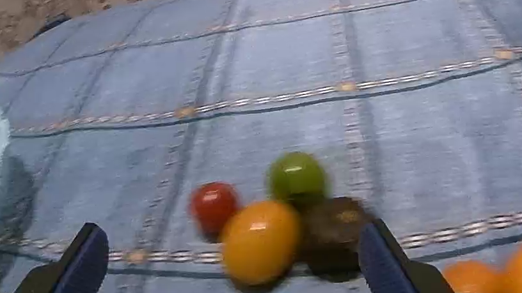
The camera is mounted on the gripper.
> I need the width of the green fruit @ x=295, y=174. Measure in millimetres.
31 millimetres
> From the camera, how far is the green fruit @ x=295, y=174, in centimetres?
20.1 centimetres
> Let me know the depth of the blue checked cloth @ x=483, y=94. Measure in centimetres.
22.7 centimetres
